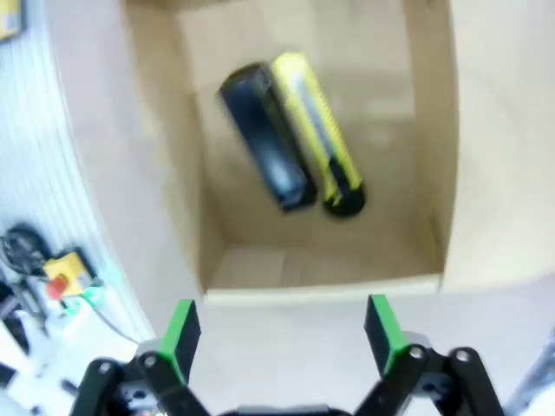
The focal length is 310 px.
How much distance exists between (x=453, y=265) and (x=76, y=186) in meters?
0.55

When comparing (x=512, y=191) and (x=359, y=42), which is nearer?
(x=512, y=191)

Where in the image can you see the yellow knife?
(316, 130)

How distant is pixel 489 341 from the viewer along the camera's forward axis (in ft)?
1.11

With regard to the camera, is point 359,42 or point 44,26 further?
point 44,26

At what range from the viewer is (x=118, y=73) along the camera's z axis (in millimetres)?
242

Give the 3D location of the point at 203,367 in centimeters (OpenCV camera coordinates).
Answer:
(-11.1, 22.7, 42.0)

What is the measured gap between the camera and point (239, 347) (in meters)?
0.39

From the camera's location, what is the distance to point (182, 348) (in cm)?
11.0

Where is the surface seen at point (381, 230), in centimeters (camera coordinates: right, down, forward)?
(9.5, 1.4, 27.7)

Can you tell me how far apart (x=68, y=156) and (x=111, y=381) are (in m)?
0.49

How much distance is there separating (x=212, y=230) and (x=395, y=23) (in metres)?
0.23

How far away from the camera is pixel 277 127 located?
210mm

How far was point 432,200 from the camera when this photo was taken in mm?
216

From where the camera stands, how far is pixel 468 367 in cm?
8.1

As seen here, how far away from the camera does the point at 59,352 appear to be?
18.19 inches

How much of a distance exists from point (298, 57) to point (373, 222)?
0.513 ft

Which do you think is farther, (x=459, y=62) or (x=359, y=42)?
(x=359, y=42)
